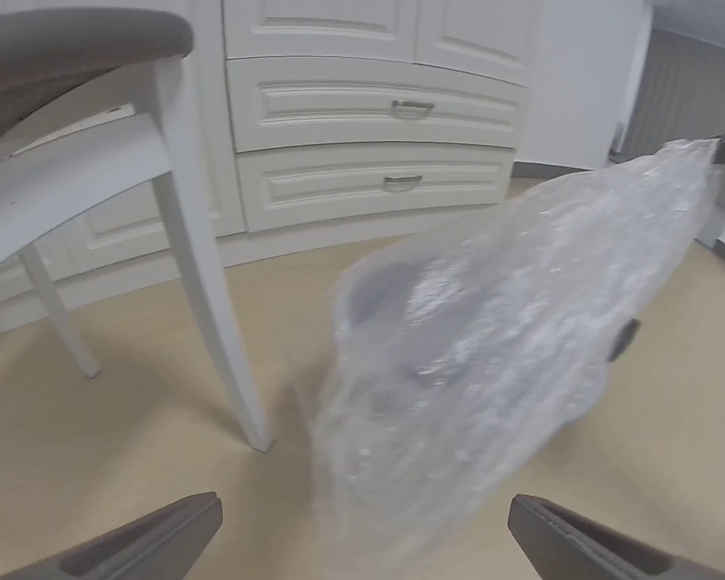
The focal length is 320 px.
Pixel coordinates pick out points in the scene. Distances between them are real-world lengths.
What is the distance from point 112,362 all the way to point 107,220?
0.296 meters

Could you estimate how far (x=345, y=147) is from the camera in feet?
2.310

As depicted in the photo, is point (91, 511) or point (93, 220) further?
point (93, 220)

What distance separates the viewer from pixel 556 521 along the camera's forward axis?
0.198 ft

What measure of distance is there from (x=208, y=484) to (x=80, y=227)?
585mm

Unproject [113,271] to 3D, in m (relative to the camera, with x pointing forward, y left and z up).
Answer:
(0.617, 0.563, 0.061)

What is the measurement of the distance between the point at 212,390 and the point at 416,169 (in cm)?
69.3

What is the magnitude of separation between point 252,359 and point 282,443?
6.81 inches

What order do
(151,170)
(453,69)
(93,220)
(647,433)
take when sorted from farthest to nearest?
1. (453,69)
2. (93,220)
3. (647,433)
4. (151,170)

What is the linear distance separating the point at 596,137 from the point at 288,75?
2.129 metres

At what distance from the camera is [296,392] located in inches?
17.95

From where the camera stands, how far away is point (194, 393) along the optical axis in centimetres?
43.9

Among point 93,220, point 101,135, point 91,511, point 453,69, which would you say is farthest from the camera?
point 453,69

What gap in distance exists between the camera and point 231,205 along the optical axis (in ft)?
2.197

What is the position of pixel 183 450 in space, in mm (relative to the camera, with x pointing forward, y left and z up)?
(359, 244, -209)

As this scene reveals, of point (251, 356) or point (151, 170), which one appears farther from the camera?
point (251, 356)

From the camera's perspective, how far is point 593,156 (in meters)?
1.841

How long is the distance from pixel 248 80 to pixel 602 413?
0.866m

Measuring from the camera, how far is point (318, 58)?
1.871 ft

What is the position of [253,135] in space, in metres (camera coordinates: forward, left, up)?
(0.605, 0.216, 0.316)

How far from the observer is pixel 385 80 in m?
0.644

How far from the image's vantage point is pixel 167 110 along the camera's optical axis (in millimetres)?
162

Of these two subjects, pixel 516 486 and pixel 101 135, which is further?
pixel 516 486
